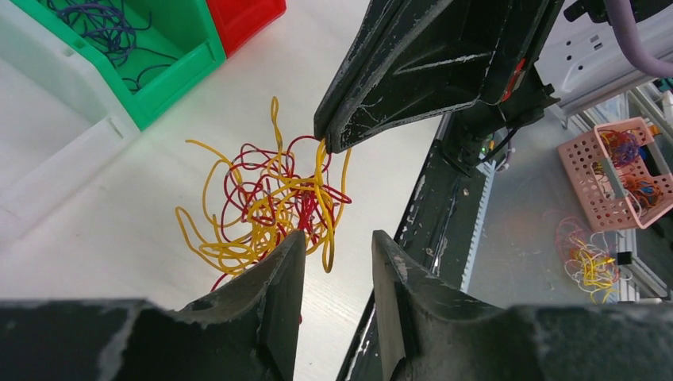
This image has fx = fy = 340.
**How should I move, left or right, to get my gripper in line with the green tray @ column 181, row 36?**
left

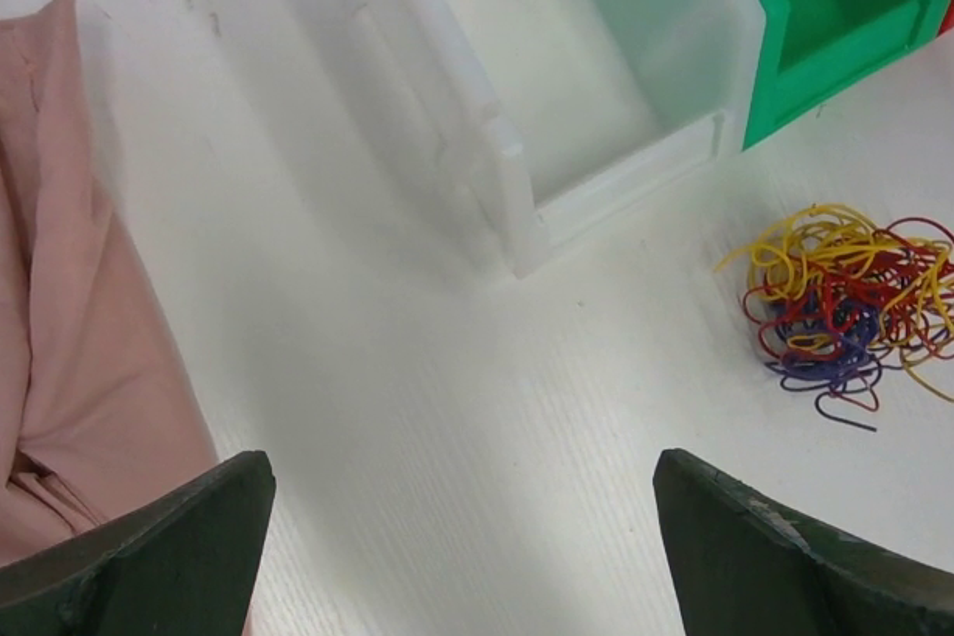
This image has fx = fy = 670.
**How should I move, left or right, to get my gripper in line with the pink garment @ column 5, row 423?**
left

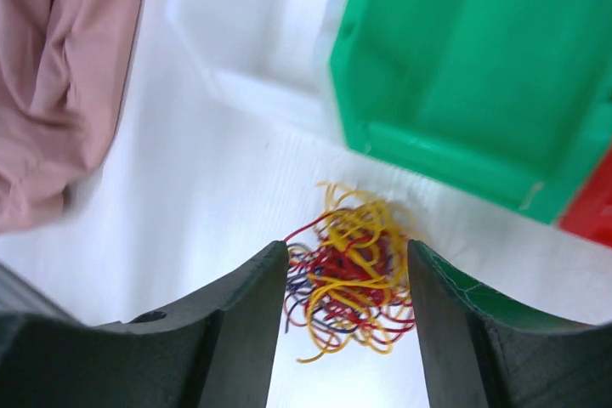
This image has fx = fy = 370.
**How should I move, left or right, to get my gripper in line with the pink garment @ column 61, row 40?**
left

